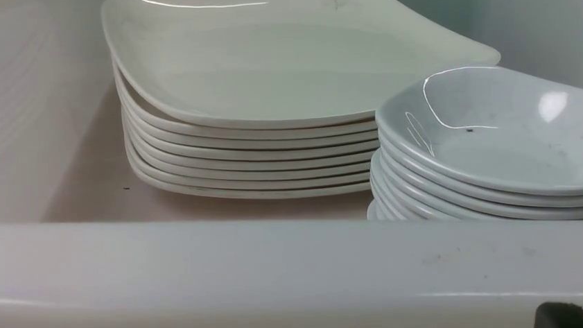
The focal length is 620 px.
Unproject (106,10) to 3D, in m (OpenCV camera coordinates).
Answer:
(-0.140, -0.117, 0.501)

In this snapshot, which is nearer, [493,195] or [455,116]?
[493,195]

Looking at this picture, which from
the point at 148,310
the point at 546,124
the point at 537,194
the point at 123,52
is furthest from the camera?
the point at 123,52

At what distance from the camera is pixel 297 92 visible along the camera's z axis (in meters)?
0.421

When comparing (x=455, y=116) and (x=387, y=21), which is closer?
(x=455, y=116)

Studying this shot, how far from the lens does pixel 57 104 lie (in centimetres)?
43.9

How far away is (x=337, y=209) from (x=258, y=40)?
0.539 feet

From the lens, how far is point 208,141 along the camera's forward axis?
36.8cm

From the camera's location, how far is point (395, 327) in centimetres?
14.9

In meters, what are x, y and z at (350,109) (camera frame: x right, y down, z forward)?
(0.036, -0.034, 0.384)

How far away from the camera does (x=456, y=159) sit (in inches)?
12.20

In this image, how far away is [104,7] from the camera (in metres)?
0.504

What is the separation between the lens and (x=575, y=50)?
413 millimetres

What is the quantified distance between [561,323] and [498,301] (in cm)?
4.1

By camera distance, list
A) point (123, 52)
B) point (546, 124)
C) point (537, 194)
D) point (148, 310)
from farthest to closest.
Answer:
point (123, 52) > point (546, 124) > point (537, 194) > point (148, 310)

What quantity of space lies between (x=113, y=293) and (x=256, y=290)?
3.3 centimetres

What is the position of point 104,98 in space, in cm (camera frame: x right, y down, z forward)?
(-14.8, -5.2, 52.1)

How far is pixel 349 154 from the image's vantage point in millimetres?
381

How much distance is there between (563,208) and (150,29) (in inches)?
13.88

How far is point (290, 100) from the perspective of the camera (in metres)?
0.410

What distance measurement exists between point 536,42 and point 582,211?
0.786 ft

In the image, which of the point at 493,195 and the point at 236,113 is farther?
the point at 236,113

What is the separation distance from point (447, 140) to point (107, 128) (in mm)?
274
